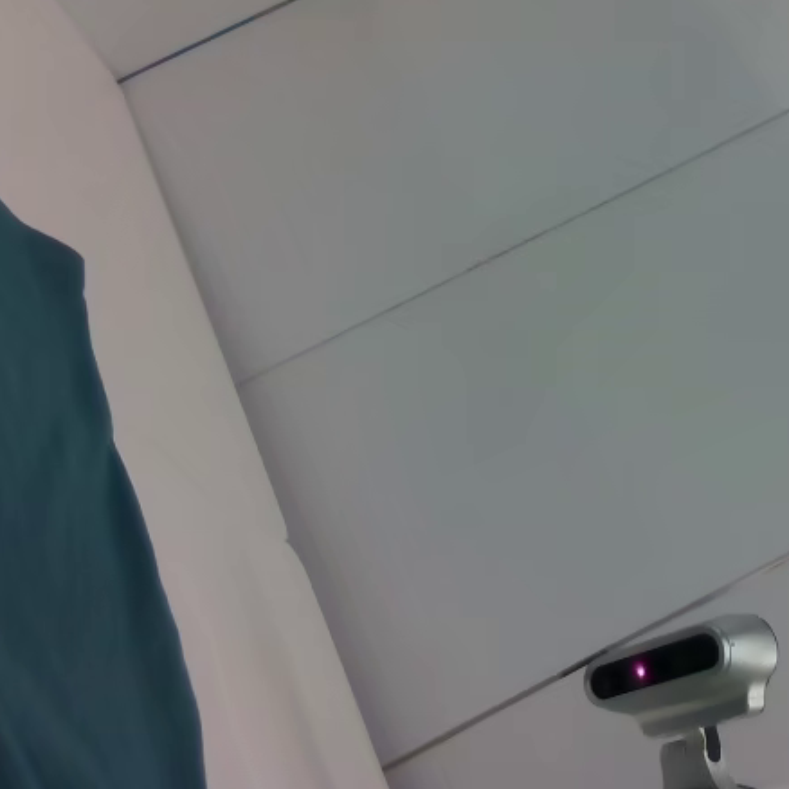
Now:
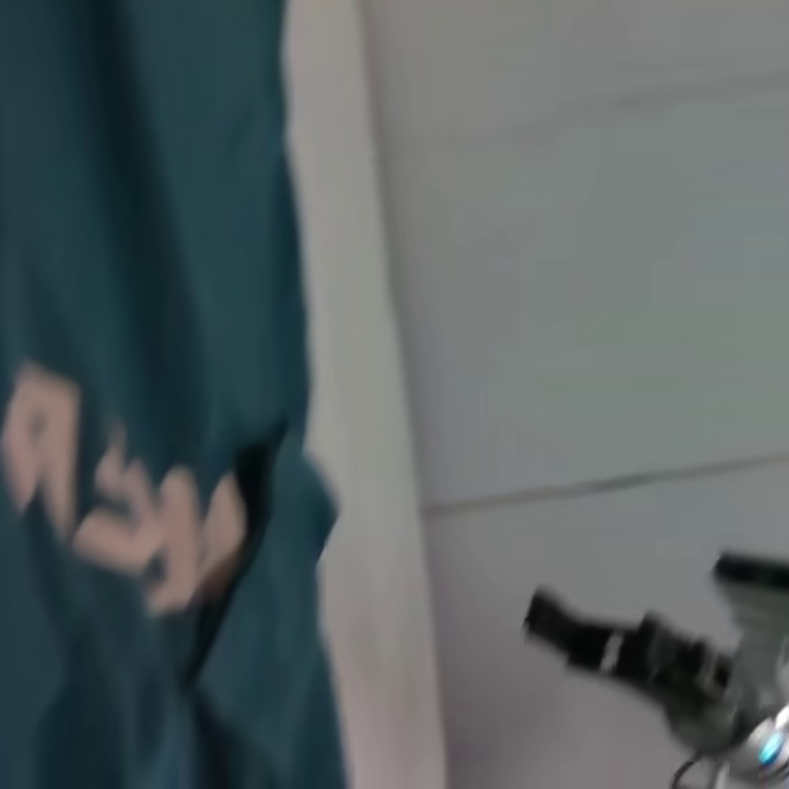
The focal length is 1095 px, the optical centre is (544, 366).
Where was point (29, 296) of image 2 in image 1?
out of view
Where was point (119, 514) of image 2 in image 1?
out of view
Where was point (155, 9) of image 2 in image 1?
out of view
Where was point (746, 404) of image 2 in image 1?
[686, 536]
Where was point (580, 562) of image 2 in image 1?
[573, 762]
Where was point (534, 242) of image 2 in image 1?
[423, 438]
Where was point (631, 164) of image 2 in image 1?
[495, 331]
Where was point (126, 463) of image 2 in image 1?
out of view
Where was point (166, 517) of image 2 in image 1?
out of view
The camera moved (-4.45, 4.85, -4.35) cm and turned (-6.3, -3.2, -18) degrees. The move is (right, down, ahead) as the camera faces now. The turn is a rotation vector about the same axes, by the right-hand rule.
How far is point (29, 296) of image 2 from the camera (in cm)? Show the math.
Same point in image 1: out of view, so can't triangulate
Depth: about 32.2 cm
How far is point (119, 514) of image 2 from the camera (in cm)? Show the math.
Same point in image 1: out of view, so can't triangulate
Depth: about 35.7 cm
